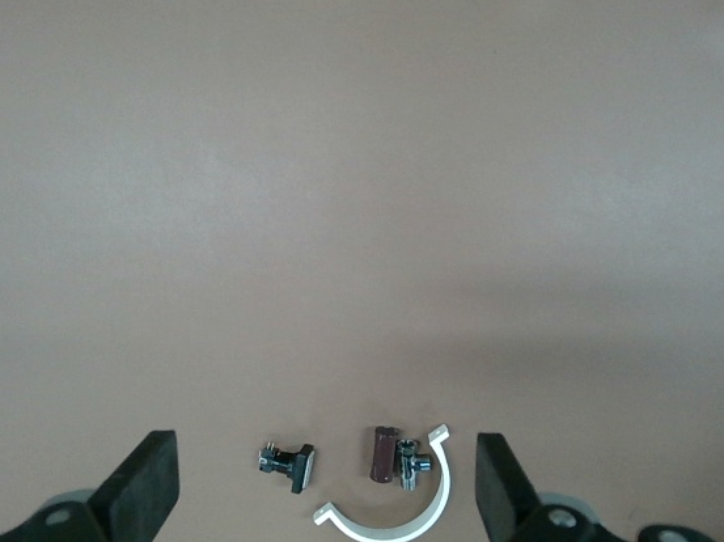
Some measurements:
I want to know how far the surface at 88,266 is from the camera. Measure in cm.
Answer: 61.4 cm.
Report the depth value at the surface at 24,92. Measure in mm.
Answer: 598 mm.
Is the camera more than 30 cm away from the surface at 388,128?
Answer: Yep.
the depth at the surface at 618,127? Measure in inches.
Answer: 24.1 in.
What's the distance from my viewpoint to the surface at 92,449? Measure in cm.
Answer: 63.0 cm.
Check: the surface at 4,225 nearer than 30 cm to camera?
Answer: Nope.
